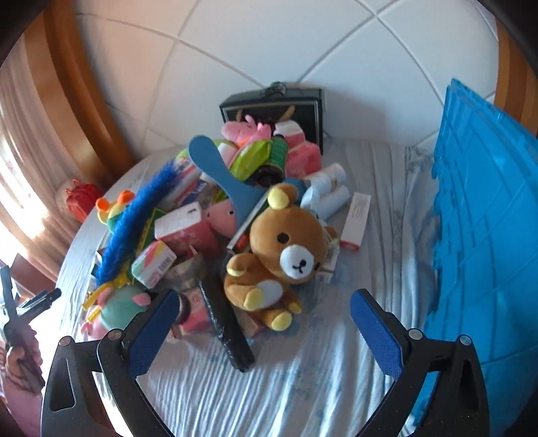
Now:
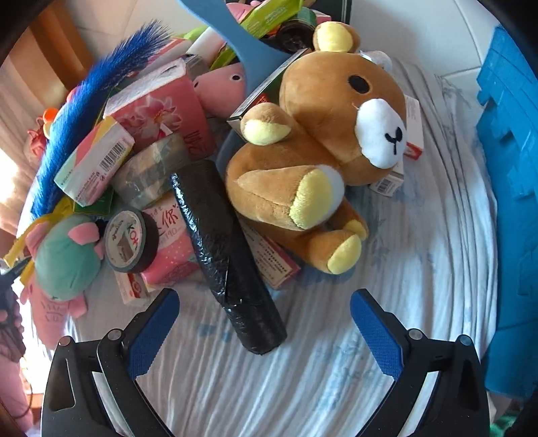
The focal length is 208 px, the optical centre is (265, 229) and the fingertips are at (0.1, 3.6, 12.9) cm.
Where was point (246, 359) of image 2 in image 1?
[235, 375]
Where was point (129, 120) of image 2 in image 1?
[171, 242]
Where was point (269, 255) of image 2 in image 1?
[248, 319]
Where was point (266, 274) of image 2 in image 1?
[246, 329]
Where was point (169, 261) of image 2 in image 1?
[196, 320]
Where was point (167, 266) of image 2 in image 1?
[194, 322]
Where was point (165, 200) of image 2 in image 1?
[194, 289]
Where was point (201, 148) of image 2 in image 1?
[213, 254]
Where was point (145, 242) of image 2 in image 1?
[183, 310]
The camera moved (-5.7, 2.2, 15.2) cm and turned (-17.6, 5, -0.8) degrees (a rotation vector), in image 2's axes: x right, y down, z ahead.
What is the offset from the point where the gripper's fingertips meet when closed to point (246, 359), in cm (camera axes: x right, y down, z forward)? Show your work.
In image 1: (235, 375)
Lens distortion: too large to triangulate
Depth by eye ≈ 15.3 cm
Right of the camera ≈ -1.6 cm
Down from the camera ≈ 11.2 cm
From the fingertips = (right, down, depth) - fingertips = (-1.6, 11.2, 15.3) - (0.1, 3.6, 12.9) = (-1.7, 7.6, 2.4) cm
Between the fingers? no
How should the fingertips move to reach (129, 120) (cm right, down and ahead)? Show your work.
In image 1: (171, 242)
Lens distortion: too large to triangulate
Depth by eye ≈ 13.5 cm
Right of the camera ≈ -12.0 cm
Down from the camera ≈ -9.5 cm
From the fingertips = (right, down, depth) - fingertips = (-12.0, -9.5, 13.5) - (0.1, 3.6, 12.9) = (-12.1, -13.1, 0.6) cm
Between the fingers? no
